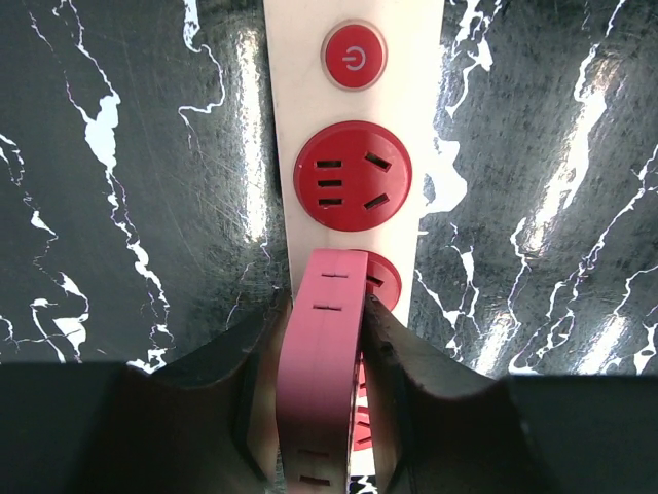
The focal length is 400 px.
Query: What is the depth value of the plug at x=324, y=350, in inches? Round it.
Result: 4
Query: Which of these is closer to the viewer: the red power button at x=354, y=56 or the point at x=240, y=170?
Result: red power button at x=354, y=56
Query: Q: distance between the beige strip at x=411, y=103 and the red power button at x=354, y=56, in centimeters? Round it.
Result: 2
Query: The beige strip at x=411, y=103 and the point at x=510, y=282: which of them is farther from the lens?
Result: point at x=510, y=282
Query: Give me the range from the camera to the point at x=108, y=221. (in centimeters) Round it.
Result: 16
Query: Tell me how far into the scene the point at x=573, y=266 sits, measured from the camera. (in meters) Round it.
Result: 0.18
